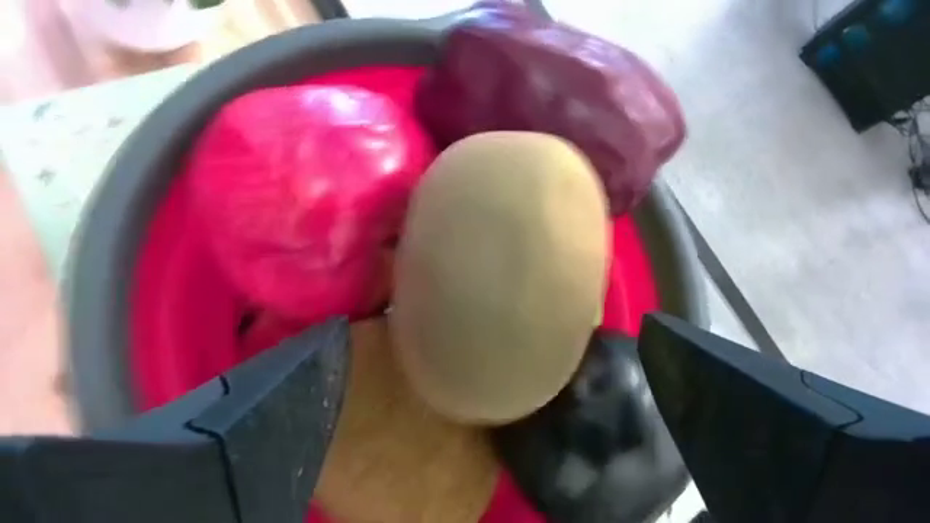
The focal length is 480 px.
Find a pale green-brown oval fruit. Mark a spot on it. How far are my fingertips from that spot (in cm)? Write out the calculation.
Where the fingertips would meet: at (508, 338), depth ≈ 10.9 cm
Pale green-brown oval fruit: at (504, 241), depth ≈ 10.0 cm
Ahead = object depth − fingertip depth = 10.0 − 10.9 = -0.9 cm
Right of the fingertips ≈ -0.2 cm
Down from the fingertips ≈ -2.2 cm
Distance = √(ahead² + right² + down²) = √((-0.9)² + (-0.2)² + (-2.2)²) = 2.4 cm
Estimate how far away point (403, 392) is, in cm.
12.9
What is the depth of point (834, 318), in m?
1.675
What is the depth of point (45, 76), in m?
0.346
